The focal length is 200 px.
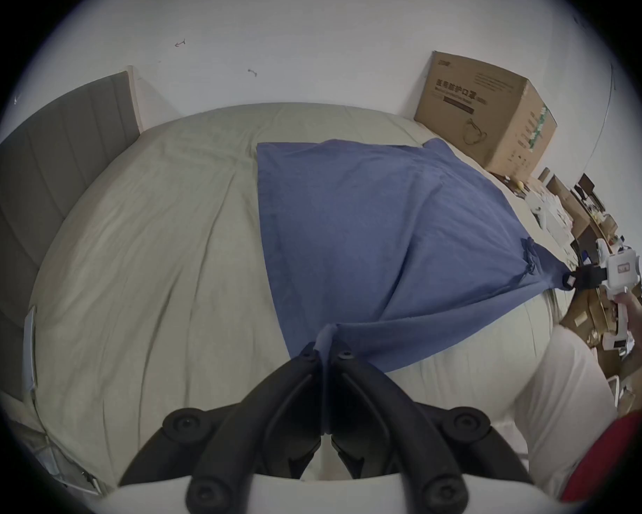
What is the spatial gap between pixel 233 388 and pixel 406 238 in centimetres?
23.5

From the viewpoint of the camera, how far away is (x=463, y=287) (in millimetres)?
188

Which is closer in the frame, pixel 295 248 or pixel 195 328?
pixel 195 328

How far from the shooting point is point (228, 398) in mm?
118

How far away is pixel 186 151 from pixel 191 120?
1.373ft

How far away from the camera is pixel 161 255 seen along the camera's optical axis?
0.615 feet

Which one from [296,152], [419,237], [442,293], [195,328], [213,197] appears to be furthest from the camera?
[296,152]

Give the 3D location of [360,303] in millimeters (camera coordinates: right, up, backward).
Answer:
(34, -40, -166)

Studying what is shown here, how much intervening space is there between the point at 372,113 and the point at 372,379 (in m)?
1.048

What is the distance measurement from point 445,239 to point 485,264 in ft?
0.232

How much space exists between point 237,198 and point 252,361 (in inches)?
8.37

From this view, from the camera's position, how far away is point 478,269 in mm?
208

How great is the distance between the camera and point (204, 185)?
0.904 feet

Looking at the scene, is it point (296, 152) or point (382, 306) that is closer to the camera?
point (382, 306)

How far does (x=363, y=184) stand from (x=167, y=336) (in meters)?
0.318

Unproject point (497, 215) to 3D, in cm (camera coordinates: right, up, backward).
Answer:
(37.7, 9.3, -31.0)

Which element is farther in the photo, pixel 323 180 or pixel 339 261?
pixel 323 180

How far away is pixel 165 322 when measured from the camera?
0.472ft

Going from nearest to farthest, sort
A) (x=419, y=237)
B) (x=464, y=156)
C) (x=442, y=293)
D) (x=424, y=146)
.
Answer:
1. (x=442, y=293)
2. (x=419, y=237)
3. (x=424, y=146)
4. (x=464, y=156)

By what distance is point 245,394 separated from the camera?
122 mm

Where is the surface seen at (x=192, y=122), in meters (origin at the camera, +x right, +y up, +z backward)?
(-0.495, 0.517, -0.544)

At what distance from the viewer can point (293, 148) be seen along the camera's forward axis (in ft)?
1.169

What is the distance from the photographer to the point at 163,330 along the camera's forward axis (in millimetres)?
139
